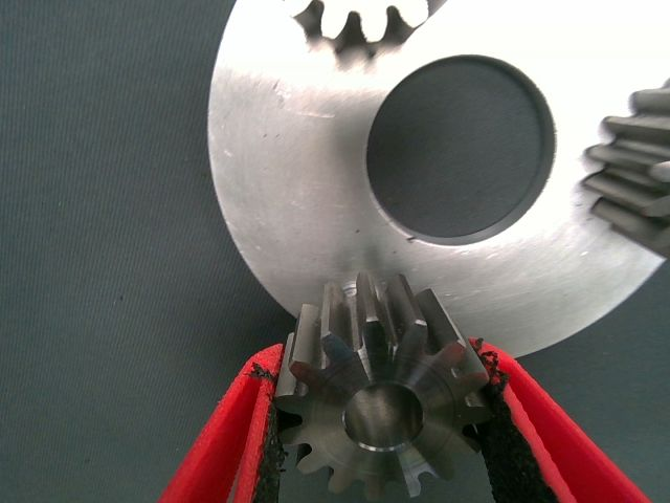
The z-distance from the camera to the surface at (92,356) is 0.14 m.
The smaller gear seen at (378,405) sits 0.08 m from the camera.
The camera is separated from the surface at (576,457) by 0.06 m.
The camera is separated from the surface at (639,58) by 0.10 m.
Looking through the camera, the surface at (42,400) is about 0.15 m away.
The surface at (42,400) and the smaller gear seen at (378,405) sit about 0.14 m from each other.
The surface at (130,196) lies at roughly 0.12 m from the camera.
